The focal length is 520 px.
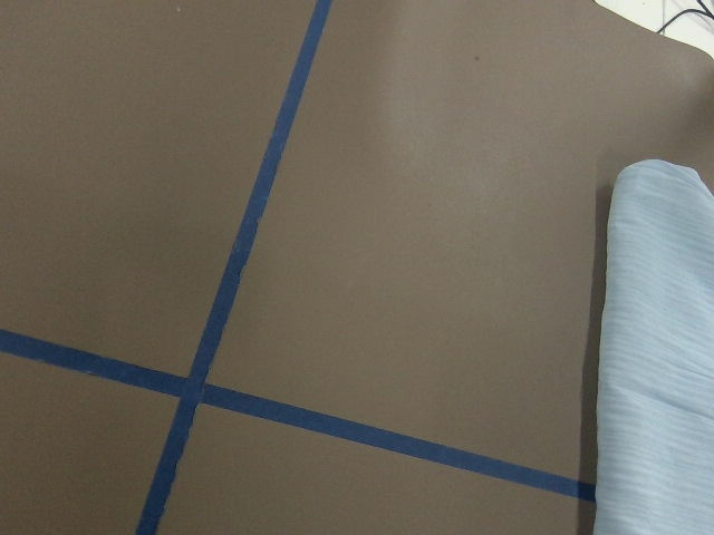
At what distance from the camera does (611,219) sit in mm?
384

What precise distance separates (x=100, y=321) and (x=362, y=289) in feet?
0.461

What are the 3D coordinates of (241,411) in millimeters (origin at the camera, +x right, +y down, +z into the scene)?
(-60, 73, 268)

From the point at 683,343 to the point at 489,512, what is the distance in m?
0.195

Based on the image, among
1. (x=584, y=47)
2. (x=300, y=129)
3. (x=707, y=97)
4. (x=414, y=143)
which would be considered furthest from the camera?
(x=707, y=97)

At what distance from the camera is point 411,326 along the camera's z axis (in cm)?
31.1

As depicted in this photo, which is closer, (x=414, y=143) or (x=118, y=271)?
(x=118, y=271)

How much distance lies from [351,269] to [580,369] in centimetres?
16.5

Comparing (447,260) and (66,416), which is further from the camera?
(447,260)

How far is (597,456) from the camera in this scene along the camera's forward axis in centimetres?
32.3

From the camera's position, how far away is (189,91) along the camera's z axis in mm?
310

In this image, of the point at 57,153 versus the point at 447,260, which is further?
the point at 447,260

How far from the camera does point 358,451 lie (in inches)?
11.02

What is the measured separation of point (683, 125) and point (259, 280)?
1.282 ft

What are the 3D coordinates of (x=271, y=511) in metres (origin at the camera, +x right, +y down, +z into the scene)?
(-0.043, 0.120, 0.259)

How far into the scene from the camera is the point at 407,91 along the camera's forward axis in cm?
36.2

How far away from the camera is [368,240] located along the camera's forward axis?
0.319 metres

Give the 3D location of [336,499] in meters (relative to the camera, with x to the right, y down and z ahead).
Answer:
(-0.011, 0.119, 0.269)

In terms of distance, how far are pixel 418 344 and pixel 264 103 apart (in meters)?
0.177

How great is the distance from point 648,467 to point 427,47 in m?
0.322

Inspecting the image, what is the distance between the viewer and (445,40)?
1.270 ft

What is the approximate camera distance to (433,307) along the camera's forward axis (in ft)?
1.047

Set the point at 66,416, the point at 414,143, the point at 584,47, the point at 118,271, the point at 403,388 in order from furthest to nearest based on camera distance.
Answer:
the point at 584,47
the point at 414,143
the point at 403,388
the point at 118,271
the point at 66,416
